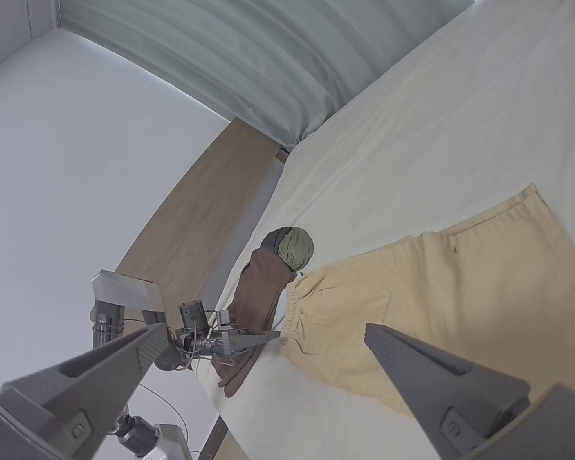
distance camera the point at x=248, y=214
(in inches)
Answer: 47 inches
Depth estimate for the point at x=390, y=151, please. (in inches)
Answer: 20 inches
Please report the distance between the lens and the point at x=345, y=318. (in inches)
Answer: 13 inches
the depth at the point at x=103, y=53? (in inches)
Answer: 37 inches
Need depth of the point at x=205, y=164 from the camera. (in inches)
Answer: 45 inches
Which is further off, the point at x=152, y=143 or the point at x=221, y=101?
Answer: The point at x=221, y=101
